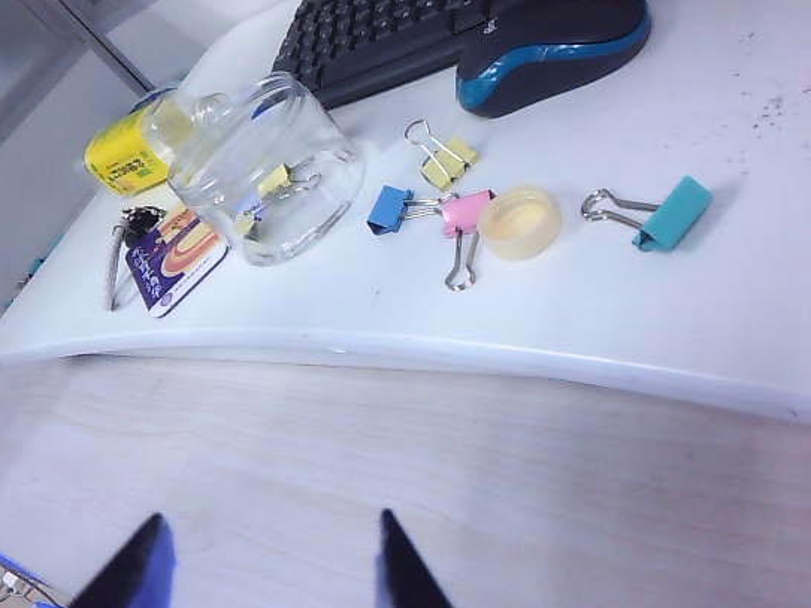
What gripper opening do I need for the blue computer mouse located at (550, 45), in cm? approximately 4.9 cm
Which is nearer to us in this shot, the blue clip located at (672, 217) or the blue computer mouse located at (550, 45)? the blue clip
